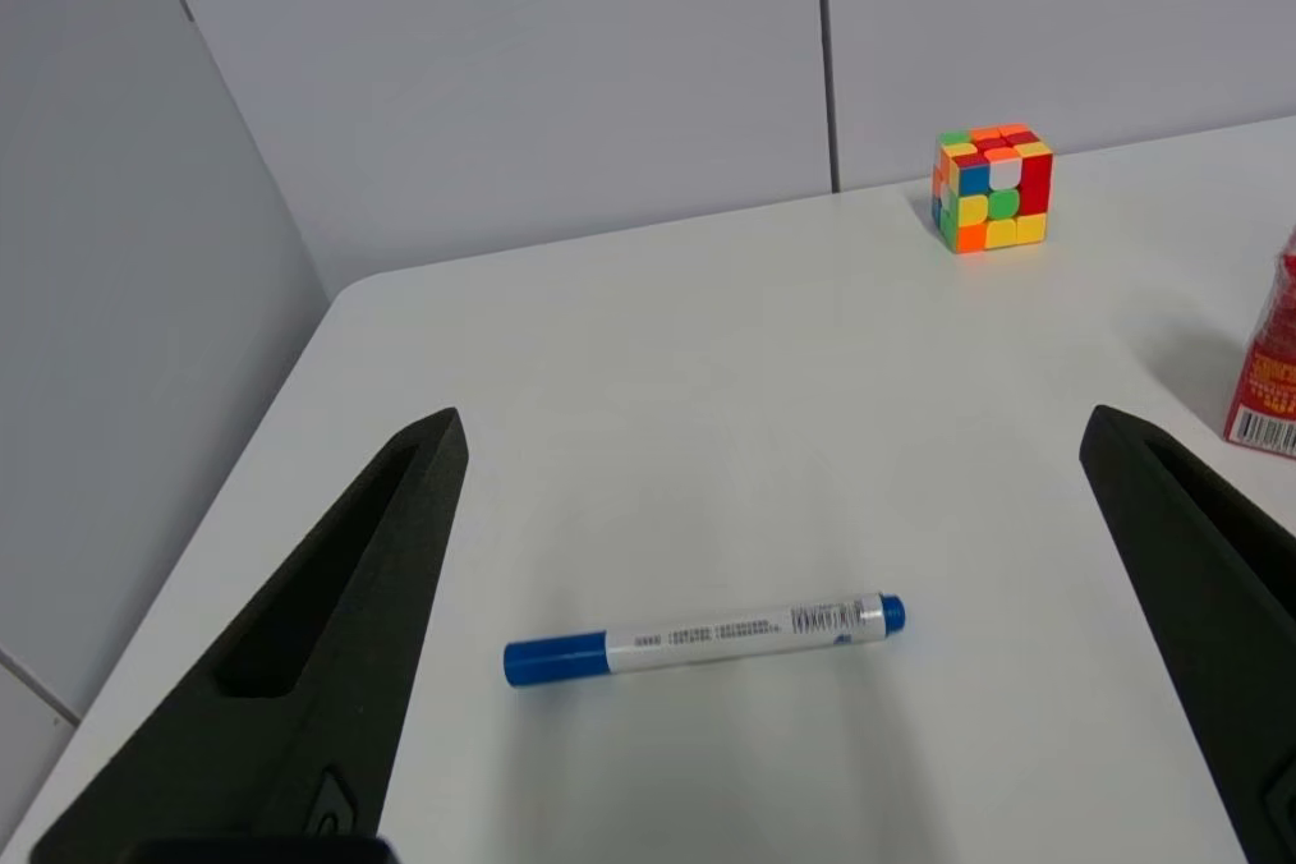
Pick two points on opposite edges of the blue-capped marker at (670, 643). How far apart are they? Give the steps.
Physical size ≈ 14.5 cm
Endpoints: (502, 665), (905, 613)
Apparent size = sqrt((905 - 502)^2 + (665 - 613)^2) = 406 px
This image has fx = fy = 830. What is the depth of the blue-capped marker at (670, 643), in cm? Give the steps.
Distance from the camera = focal length * physical size / apparent size = 830 * 14.5 / 406 = 29.6 cm
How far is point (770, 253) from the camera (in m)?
0.547
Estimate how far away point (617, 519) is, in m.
0.366
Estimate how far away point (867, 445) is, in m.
0.381
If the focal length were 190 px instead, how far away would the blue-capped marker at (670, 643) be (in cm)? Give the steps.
Distance from the camera = focal length * physical size / apparent size = 190 * 14.5 / 406 = 6.8 cm
